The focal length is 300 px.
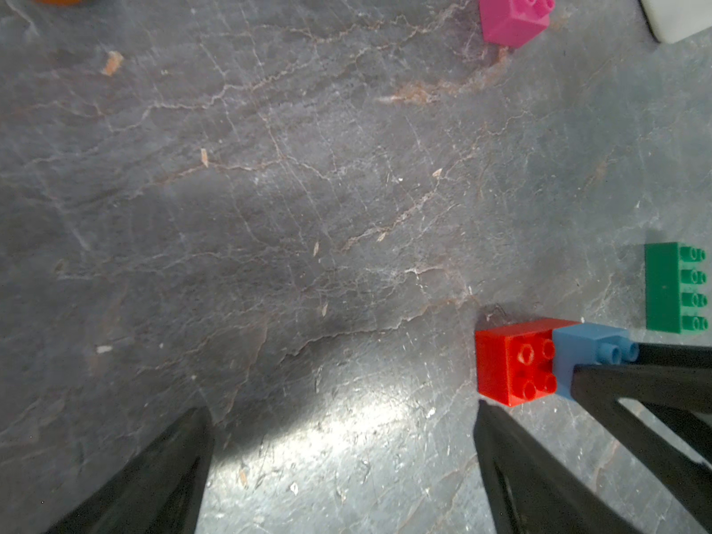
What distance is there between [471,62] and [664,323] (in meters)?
0.233

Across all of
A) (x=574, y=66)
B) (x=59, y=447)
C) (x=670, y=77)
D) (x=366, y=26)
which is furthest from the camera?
(x=670, y=77)

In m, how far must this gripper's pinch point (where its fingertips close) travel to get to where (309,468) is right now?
0.041

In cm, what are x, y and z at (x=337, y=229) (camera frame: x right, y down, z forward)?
(-0.8, -1.5, 13.1)

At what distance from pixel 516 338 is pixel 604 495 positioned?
0.152 m

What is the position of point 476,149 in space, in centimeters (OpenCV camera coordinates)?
(6.7, -6.2, 17.0)

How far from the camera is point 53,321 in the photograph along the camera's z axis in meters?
0.087

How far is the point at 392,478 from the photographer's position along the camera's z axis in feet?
0.459

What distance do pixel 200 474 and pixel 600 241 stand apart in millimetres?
267

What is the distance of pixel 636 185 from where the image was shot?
9.73 inches

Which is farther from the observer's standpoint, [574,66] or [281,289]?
[574,66]

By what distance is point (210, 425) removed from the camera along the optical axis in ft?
0.308

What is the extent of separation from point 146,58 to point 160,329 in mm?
90

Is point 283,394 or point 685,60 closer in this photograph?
point 283,394

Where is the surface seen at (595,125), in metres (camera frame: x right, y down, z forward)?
(0.173, -0.096, 0.224)

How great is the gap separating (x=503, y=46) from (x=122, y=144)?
208mm

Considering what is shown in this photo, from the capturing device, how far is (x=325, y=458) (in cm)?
12.6

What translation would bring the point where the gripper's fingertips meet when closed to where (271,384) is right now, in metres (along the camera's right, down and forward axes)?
(-0.028, -0.005, 0.020)

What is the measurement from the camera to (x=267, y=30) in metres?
0.119

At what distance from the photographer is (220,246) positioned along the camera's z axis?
0.109 metres

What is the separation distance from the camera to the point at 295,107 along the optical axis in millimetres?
124

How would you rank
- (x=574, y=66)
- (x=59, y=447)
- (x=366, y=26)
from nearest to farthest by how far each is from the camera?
1. (x=59, y=447)
2. (x=366, y=26)
3. (x=574, y=66)

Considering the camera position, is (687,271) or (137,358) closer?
(137,358)

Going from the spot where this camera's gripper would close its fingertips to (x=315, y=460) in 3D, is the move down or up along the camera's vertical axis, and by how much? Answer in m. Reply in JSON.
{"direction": "down", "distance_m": 0.026}

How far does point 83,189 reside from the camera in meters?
0.091

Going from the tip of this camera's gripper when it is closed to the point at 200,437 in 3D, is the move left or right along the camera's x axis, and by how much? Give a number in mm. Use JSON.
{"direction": "left", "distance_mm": 41}

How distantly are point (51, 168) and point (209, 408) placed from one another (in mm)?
90
